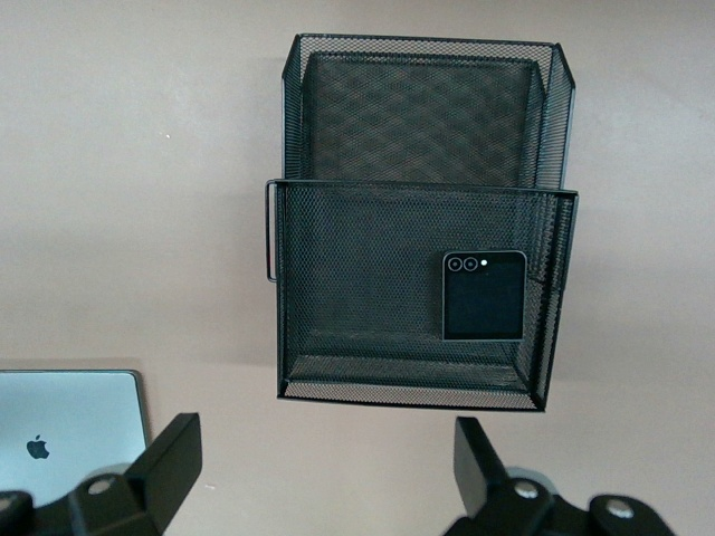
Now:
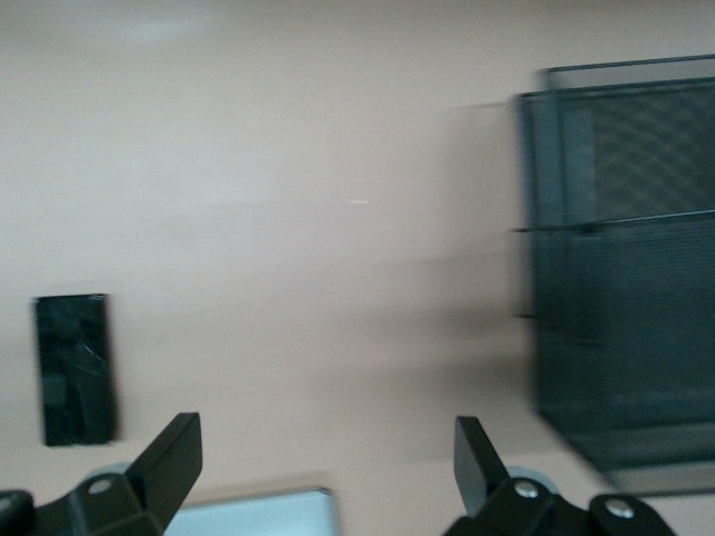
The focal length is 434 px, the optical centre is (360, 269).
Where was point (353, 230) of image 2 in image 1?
[160, 160]
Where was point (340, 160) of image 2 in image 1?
[150, 95]
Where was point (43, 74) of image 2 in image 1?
out of view
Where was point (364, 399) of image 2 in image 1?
[166, 304]
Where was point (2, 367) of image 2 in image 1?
out of view
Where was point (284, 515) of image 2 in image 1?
[99, 386]
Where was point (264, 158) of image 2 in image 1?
[84, 84]
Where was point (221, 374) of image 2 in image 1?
[50, 269]
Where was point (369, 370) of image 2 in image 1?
[171, 281]
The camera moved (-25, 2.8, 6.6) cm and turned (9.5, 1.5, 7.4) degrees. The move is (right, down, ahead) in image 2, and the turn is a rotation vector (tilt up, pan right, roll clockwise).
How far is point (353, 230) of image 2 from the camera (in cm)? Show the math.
Same point in image 1: (160, 160)
Lens distortion: small
Corrected for the turn = (160, 160) rotated by (-9.5, -1.5, -7.4) degrees = (143, 260)
Shift in x = 143 - 353 = -210 px
Pixels from centre = 143 - 360 = -217 px
Depth = (focal length · move right - pixels from centre · move ahead) / shift = (434 · (-25) - (-217) · 6.6) / (-210) = (-10850 - (-1432.2)) / (-210) = -9417.8 / (-210) = 44.8 cm
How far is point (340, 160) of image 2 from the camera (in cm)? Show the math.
Same point in image 1: (150, 95)
Lens distortion: small
Corrected for the turn = (150, 95) rotated by (-9.5, -1.5, -7.4) degrees = (130, 200)
Shift in x = 130 - 340 = -210 px
Pixels from centre = 130 - 360 = -230 px
Depth = (focal length · move right - pixels from centre · move ahead) / shift = (434 · (-25) - (-230) · 6.6) / (-210) = (-10850 - (-1518)) / (-210) = -9332 / (-210) = 44.4 cm
